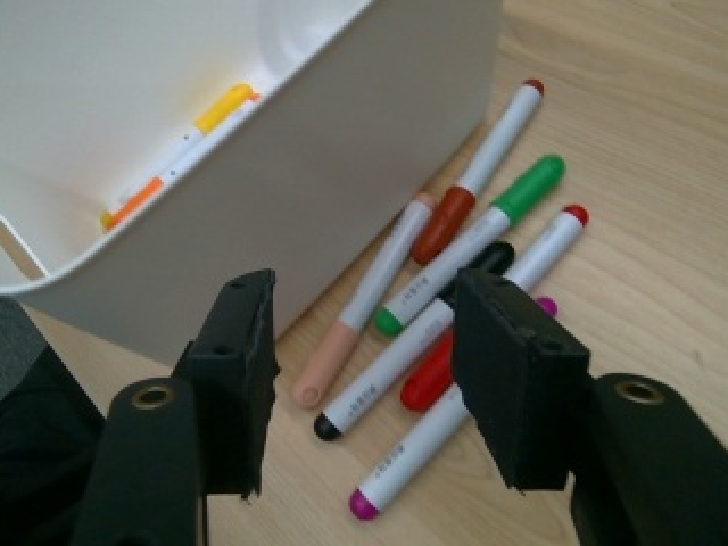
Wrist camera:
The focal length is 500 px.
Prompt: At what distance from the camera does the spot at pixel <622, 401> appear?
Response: 69 millimeters

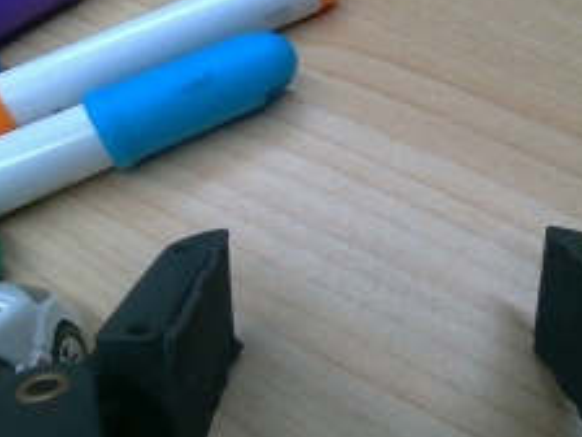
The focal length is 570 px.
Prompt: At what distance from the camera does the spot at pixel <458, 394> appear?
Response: 101 millimeters

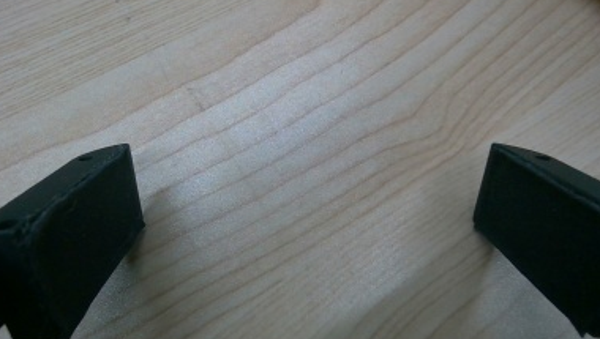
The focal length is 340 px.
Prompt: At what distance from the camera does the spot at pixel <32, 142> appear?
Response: 103 millimeters

